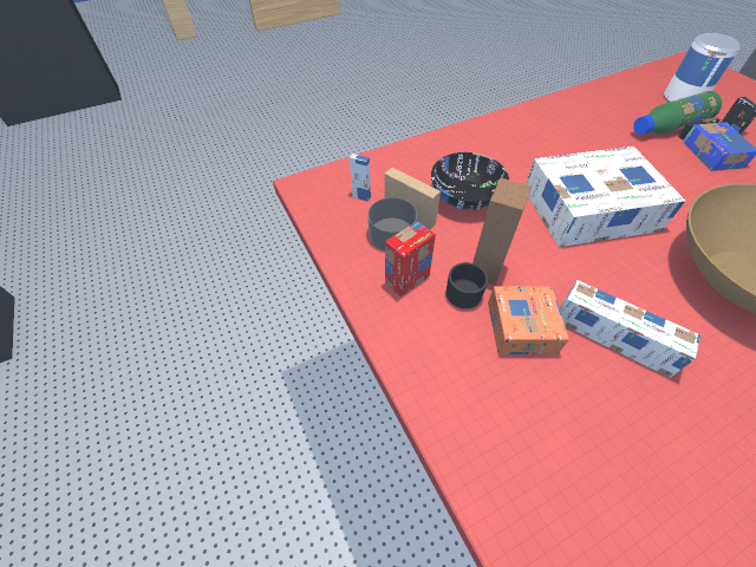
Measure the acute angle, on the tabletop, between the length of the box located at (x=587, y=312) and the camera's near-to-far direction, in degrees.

About 55°

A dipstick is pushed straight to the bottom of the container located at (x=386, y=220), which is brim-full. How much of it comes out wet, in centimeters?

About 3.9 cm

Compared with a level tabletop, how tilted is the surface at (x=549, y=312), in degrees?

About 0°

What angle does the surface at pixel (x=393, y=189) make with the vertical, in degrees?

About 0°

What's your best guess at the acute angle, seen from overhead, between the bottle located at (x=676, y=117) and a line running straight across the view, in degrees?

About 23°

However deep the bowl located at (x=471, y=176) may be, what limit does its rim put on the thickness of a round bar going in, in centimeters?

About 10.9 cm

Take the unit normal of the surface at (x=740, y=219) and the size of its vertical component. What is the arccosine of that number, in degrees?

About 47°

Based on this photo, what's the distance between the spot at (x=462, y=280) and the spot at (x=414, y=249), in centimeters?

About 10.3 cm

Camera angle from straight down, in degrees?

About 37°

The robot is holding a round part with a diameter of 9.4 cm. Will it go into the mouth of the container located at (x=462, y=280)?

No

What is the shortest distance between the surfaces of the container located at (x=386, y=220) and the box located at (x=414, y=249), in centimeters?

About 2.7 cm

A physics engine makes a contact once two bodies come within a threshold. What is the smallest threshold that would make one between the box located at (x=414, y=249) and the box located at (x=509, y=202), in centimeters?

About 5.3 cm

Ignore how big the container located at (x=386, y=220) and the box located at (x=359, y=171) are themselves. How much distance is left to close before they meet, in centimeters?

About 4.6 cm

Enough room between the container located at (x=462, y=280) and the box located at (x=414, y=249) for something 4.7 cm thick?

No

